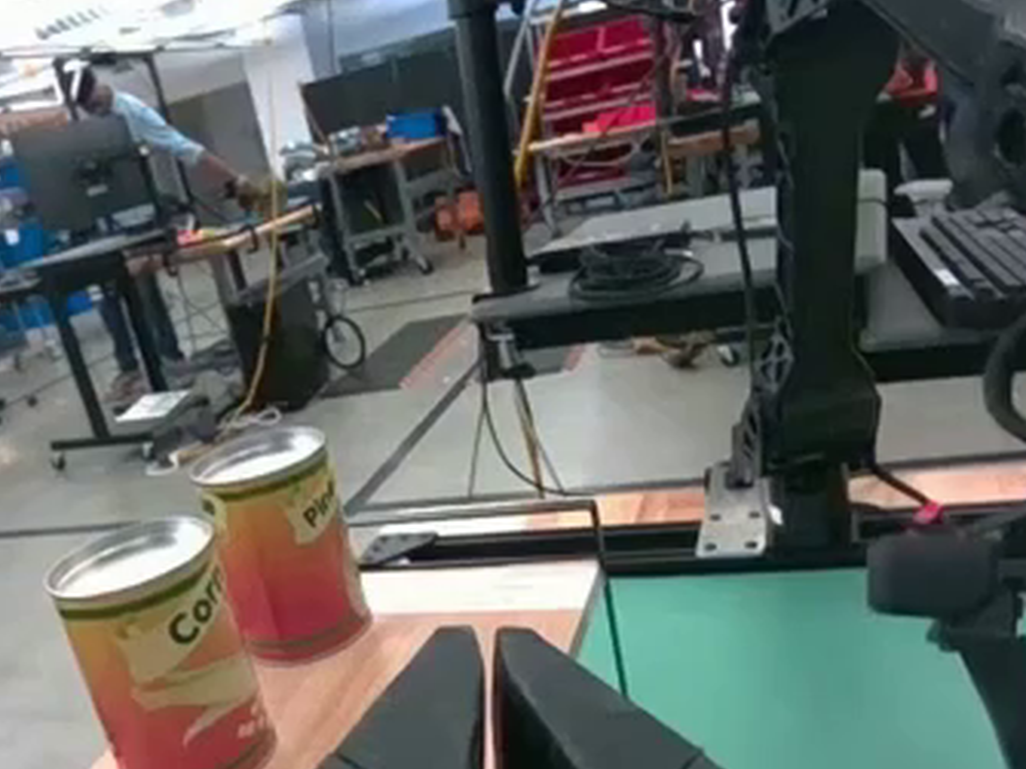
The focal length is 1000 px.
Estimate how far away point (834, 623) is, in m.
0.663
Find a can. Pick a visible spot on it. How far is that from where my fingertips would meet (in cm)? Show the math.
Where the fingertips would meet: at (487, 670), depth ≈ 11.0 cm
Can: at (136, 589), depth ≈ 36.3 cm
Forward = object depth - fingertip depth = 36.3 - 11.0 = 25.3 cm
Right of the fingertips ≈ -10.5 cm
Down from the fingertips ≈ 1.5 cm
Distance = sqrt(forward^2 + right^2 + down^2) = sqrt(25.3^2 + (-10.5)^2 + 1.5^2) = 27.4 cm
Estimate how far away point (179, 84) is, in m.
5.491
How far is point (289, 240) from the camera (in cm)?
540.1
